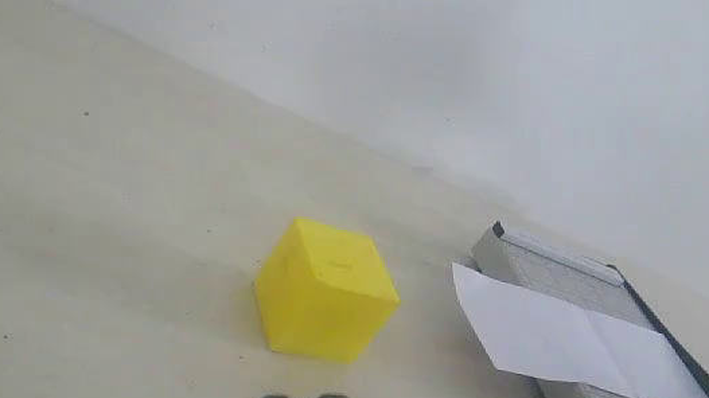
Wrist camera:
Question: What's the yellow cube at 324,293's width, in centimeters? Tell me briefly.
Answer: Width-wise, the yellow cube at 324,293 comes in at 8.9 cm.

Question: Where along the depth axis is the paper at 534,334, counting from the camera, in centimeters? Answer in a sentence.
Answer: The z-distance from the camera to the paper at 534,334 is 50.1 cm.

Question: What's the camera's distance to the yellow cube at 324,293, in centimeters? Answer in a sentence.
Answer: In camera coordinates, the yellow cube at 324,293 has a depth of 36.6 cm.

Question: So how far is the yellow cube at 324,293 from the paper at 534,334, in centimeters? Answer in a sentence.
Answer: The direct distance between the yellow cube at 324,293 and the paper at 534,334 works out to 21.6 cm.

